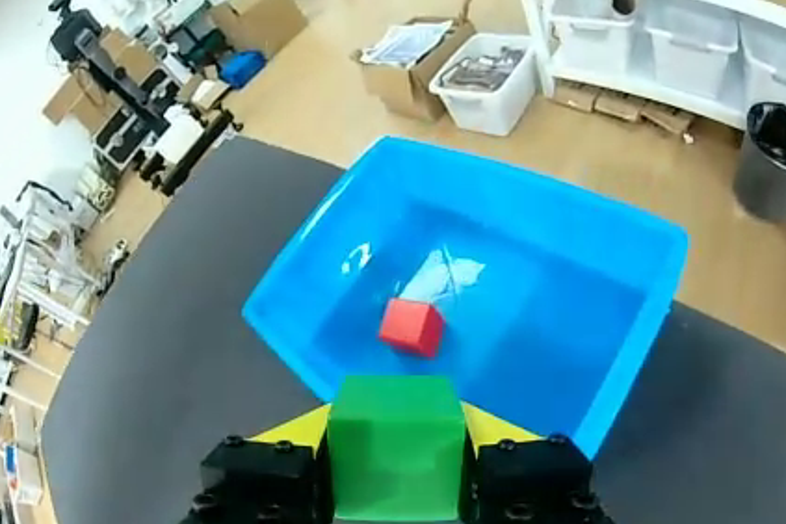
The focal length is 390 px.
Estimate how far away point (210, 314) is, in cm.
36.5
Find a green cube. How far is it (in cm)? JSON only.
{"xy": [394, 428], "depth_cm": 9.3}
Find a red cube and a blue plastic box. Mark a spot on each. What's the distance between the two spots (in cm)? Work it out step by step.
Red cube: at (411, 326), depth ~ 24.1 cm
Blue plastic box: at (552, 277), depth ~ 25.0 cm
Gap across the image ~ 9.8 cm
Depth gap = 25.0 - 24.1 = 0.9 cm
Distance = sqrt(gap across the image**2 + depth gap**2) = sqrt(9.8**2 + 0.9**2) = 9.8 cm
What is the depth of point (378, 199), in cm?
30.3
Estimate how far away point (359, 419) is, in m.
0.09
